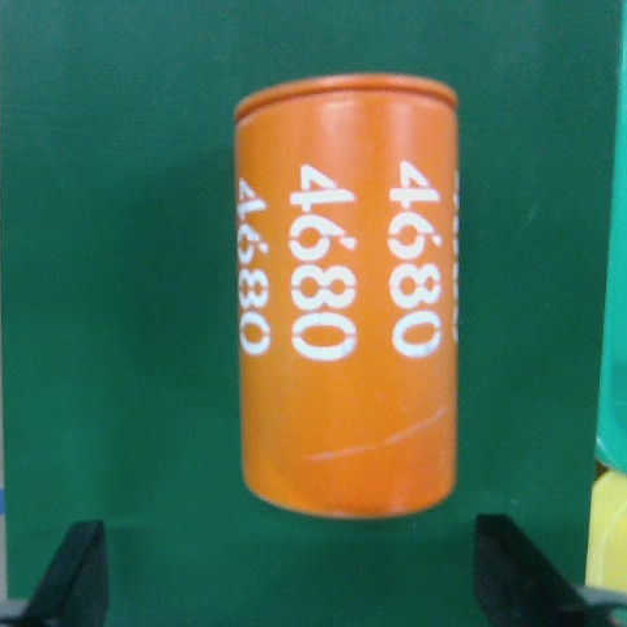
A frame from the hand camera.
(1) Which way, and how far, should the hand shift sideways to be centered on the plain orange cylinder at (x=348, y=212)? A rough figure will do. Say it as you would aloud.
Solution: right seven millimetres
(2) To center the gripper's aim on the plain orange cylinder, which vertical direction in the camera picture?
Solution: up
